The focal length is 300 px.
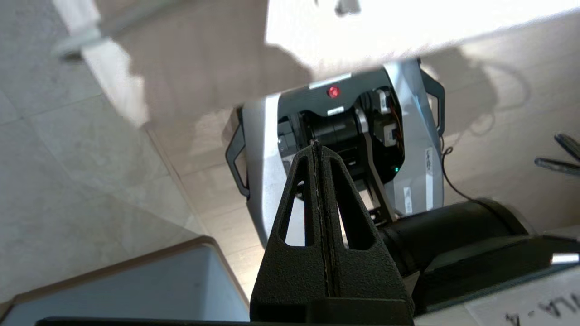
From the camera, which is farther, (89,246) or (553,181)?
(553,181)

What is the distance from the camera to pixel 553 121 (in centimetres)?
108.5

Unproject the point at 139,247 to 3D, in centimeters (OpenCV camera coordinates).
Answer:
(-55.5, 29.7, 108.0)

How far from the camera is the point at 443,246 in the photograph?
30.8cm

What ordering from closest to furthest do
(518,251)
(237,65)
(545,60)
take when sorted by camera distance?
(237,65)
(518,251)
(545,60)

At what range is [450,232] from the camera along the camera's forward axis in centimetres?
31.9

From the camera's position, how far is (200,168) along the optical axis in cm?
97.2

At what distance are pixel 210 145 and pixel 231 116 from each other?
0.118 meters

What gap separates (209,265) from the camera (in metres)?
1.010

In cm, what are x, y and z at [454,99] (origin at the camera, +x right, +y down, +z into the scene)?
(55.8, -23.0, 98.2)

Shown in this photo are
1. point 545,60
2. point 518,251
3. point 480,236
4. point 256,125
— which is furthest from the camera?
point 545,60

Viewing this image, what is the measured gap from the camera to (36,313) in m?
0.999

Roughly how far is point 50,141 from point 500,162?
1.554m

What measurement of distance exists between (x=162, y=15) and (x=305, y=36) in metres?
0.067

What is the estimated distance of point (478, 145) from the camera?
3.561ft

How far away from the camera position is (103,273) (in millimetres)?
1071

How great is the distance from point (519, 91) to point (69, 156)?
1487 mm

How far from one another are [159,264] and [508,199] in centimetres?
144.1

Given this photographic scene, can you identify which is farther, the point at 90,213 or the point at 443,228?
the point at 90,213

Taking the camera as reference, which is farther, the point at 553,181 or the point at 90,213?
the point at 553,181

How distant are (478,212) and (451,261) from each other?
0.106 m

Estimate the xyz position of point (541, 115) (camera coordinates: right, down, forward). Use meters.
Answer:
(0.929, -0.193, 1.066)

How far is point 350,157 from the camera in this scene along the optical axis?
775 millimetres
